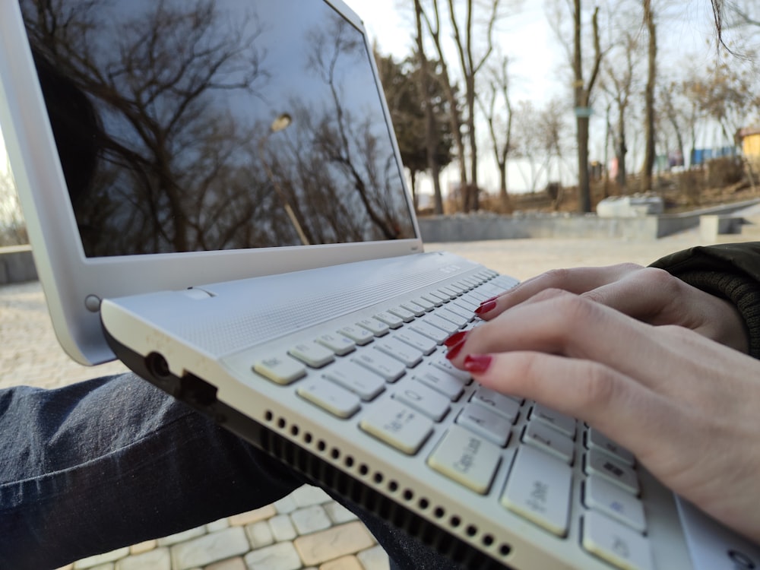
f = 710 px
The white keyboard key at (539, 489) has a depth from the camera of 17 centimeters.
